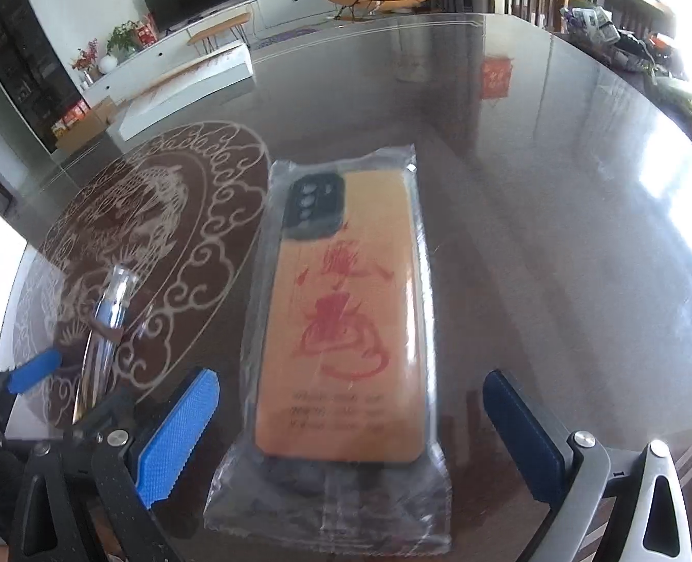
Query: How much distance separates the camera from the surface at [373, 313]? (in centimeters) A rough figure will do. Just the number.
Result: 11
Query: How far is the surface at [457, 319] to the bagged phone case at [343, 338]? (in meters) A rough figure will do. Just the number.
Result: 0.07
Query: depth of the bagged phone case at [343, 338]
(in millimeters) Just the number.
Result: 103
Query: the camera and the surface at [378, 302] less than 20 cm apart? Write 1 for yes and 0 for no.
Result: 1
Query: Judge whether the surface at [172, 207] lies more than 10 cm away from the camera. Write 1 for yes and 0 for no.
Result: 1
